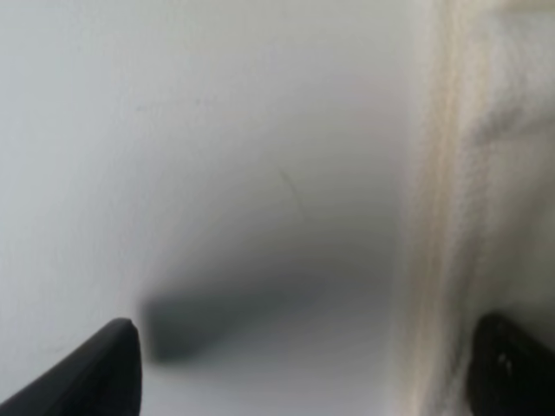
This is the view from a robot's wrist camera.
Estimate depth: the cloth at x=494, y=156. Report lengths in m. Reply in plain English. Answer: The depth of the cloth at x=494, y=156 is 0.098 m.
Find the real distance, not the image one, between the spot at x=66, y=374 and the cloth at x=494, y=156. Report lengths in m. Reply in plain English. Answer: The estimated distance from the cloth at x=494, y=156 to the spot at x=66, y=374 is 0.083 m.
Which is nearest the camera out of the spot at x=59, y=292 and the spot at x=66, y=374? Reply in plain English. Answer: Of the spot at x=59, y=292 and the spot at x=66, y=374, the shallower in depth is the spot at x=66, y=374.
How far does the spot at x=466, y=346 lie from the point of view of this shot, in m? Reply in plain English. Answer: The distance between the lens and the spot at x=466, y=346 is 0.111 m.
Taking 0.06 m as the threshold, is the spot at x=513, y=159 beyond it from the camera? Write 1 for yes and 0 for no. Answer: 1
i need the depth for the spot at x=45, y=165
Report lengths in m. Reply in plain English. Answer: The spot at x=45, y=165 is at a depth of 0.112 m.
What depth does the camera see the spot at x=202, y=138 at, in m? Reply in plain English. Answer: From the lens, the spot at x=202, y=138 is about 0.107 m away.
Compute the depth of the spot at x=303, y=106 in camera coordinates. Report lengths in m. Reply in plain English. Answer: Measured from the camera, the spot at x=303, y=106 is 0.103 m away.
